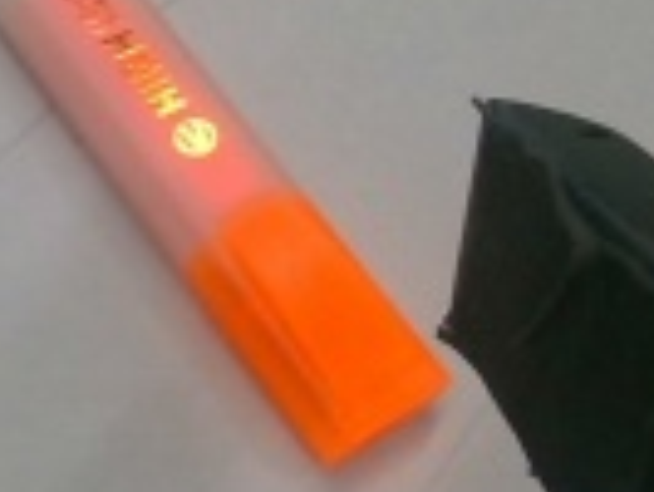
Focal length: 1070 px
Input: From the camera, how far is the orange plastic highlighter at column 194, row 174 (cm)? It may not be in the frame, in which case answer "skip".
Output: Close to 17.5 centimetres.
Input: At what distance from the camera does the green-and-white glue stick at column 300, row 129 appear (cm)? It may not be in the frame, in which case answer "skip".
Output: skip
